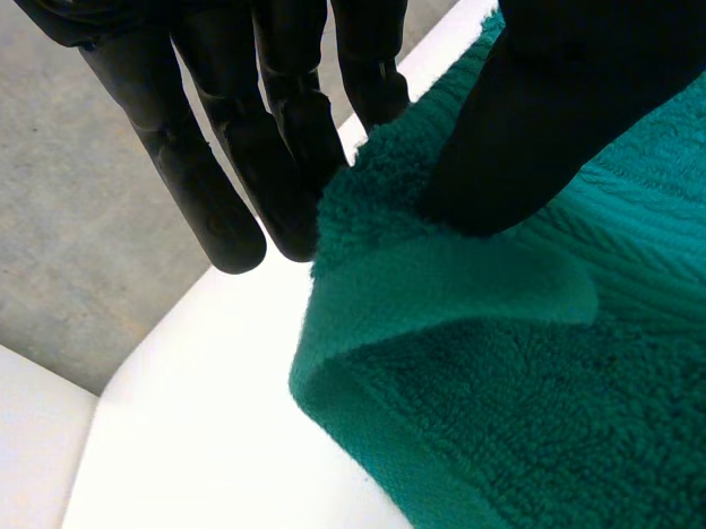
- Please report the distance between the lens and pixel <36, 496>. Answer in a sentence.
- Relative to the camera, pixel <36, 496> sits at a depth of 34.7cm.
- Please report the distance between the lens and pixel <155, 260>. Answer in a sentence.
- Relative to the camera, pixel <155, 260> sits at a depth of 50.7cm.
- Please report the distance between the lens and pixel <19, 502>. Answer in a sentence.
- Relative to the camera, pixel <19, 502> sits at a depth of 33.4cm.
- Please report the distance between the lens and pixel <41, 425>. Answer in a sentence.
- Relative to the camera, pixel <41, 425> sits at a depth of 41.2cm.
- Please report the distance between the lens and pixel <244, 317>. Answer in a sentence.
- Relative to the camera, pixel <244, 317> sits at a depth of 35.6cm.
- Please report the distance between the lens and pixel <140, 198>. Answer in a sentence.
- Relative to the camera, pixel <140, 198> sits at a depth of 48.4cm.
